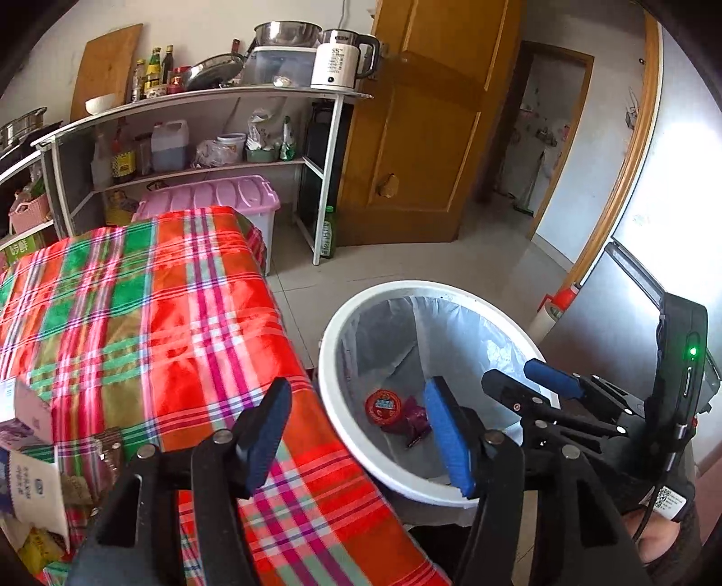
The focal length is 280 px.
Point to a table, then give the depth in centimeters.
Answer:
[149, 307], 21.5 centimeters

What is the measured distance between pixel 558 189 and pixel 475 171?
3.804 ft

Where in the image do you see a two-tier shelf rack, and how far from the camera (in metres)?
(217, 97), 0.611 metres

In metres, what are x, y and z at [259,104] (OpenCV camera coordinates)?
(-0.368, -0.780, 0.791)

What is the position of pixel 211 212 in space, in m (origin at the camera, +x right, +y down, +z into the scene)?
(-0.219, -0.147, 0.360)

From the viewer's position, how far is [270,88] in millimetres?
594

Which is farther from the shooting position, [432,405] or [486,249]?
[486,249]

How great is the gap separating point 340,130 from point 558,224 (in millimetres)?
1972

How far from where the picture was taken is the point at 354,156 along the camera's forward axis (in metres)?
1.026

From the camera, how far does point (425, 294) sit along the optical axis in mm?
319

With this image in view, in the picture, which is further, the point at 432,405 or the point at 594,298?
the point at 594,298

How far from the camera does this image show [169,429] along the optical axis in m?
0.146

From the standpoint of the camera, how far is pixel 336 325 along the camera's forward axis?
24.4 cm

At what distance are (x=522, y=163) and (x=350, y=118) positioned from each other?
269.4cm

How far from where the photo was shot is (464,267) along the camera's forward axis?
1443 millimetres

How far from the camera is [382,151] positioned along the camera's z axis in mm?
1049

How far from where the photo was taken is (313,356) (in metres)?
0.845

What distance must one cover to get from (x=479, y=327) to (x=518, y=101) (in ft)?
9.797
